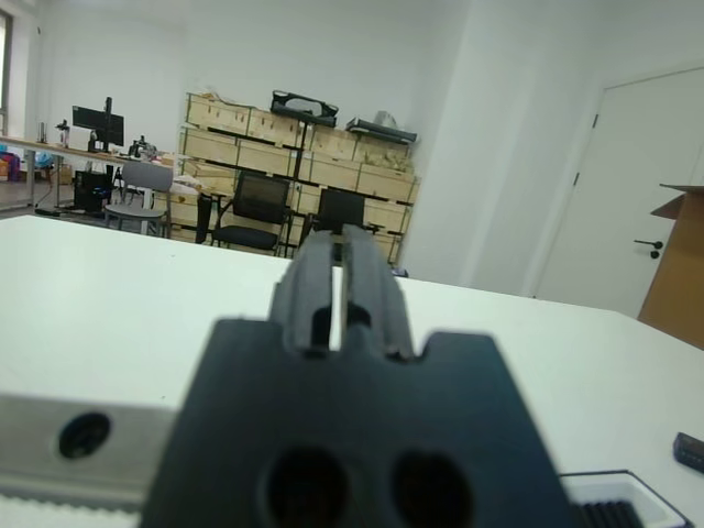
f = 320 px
Q1. Need the closer of the surface at (597, 103) and the surface at (39, 23) to the camera.
A1. The surface at (597, 103).

Q2. Which is closer: the surface at (311, 32), the surface at (307, 218)?
A2. The surface at (307, 218).

Q3. I'm trying to figure out if the surface at (679, 154) or the surface at (587, 351) is closer to the camera. Which?
A3. The surface at (587, 351).

Q4. Estimate the distance that separates the surface at (597, 103) and the surface at (311, 32). Measure in meters. Round it.
A4. 2.4 m.

Q5. Camera distance of the surface at (636, 363), in meters? Round it.
A5. 0.5 m.

Q6. How far apart, point to point, are the surface at (307, 218) and the surface at (636, 363), in meters? Round it.
A6. 2.2 m.

